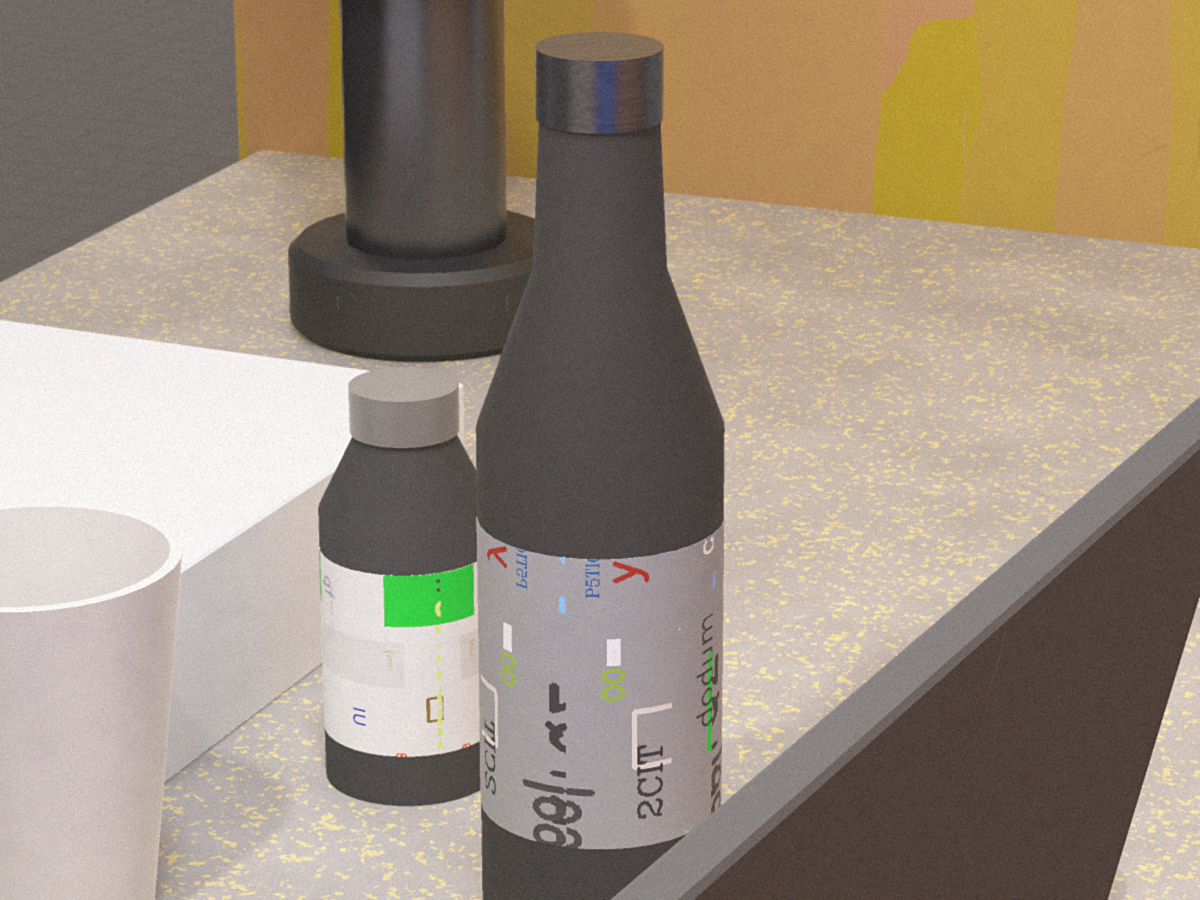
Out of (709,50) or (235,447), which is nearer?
(235,447)

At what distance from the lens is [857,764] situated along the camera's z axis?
509 mm

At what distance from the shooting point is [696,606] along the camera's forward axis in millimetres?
863

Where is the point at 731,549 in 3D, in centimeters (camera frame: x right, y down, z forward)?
(4.3, 3.2, 117.6)

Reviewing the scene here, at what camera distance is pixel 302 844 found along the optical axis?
0.967 metres

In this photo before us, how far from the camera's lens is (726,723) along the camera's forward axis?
41.06 inches

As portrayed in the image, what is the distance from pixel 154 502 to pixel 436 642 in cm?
11.7

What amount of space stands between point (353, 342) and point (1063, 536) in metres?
0.800

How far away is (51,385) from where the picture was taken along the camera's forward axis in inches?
45.27

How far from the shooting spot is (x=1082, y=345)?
4.532 ft

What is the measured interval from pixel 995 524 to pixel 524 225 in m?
0.292

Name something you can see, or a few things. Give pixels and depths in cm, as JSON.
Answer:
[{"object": "bottle", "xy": [597, 511], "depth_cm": 84.4}]

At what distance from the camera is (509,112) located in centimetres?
160.9

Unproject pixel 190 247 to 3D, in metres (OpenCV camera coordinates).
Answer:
(-0.171, -0.085, 1.511)

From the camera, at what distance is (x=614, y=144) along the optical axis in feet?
2.726

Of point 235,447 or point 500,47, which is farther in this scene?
point 500,47

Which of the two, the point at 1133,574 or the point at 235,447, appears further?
the point at 235,447

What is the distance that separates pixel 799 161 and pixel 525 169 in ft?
0.428
